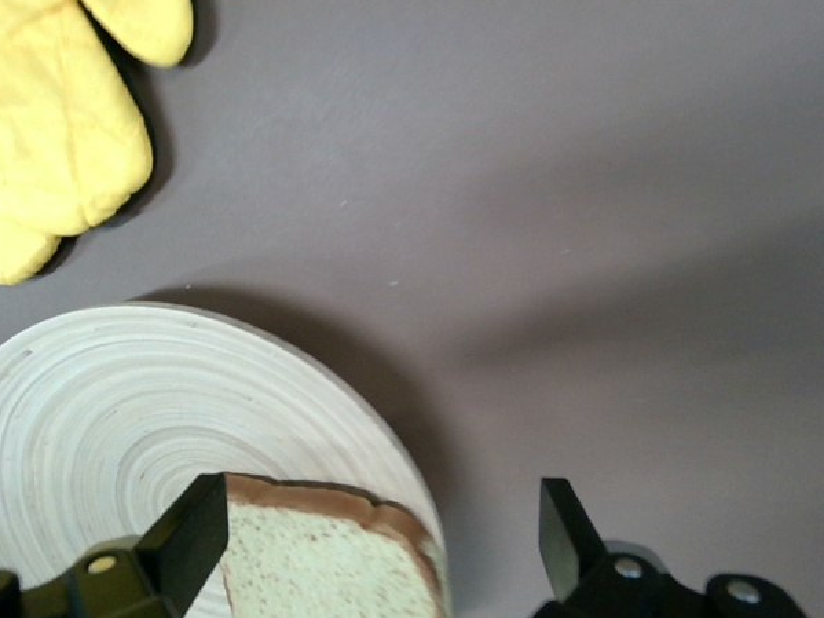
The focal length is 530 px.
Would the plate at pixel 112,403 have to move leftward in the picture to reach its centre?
No
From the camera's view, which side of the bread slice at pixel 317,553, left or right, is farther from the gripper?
Left
